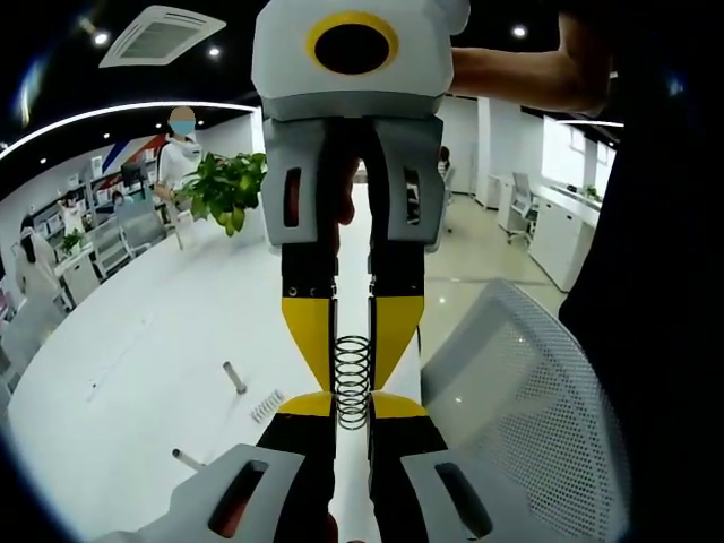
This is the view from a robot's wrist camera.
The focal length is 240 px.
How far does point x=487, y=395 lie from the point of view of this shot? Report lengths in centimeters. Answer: roughly 21.9cm
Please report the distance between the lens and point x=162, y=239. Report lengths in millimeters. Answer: roughly 1579mm
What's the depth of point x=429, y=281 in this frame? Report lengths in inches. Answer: roughly 78.2in
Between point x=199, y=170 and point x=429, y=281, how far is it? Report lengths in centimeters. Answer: roughly 183.1cm
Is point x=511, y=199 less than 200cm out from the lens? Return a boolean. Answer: false
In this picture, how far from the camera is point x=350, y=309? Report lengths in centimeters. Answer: roughly 43.6cm
